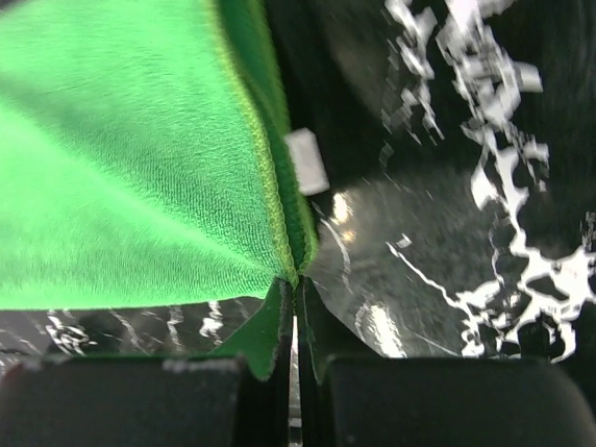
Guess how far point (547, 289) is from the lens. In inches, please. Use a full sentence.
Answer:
Point (547, 289) has a depth from the camera of 6.7 inches.
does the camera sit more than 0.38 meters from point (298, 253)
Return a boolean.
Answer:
False
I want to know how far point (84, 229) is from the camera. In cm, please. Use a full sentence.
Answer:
The camera sees point (84, 229) at a depth of 20.0 centimeters.
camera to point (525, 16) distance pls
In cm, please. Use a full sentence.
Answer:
Point (525, 16) sits 12.7 centimeters from the camera.
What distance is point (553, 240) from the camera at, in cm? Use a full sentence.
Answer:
Relative to the camera, point (553, 240) sits at a depth of 15.9 centimeters.
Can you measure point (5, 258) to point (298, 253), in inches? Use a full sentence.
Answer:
The real-world distance between point (5, 258) and point (298, 253) is approximately 7.0 inches.
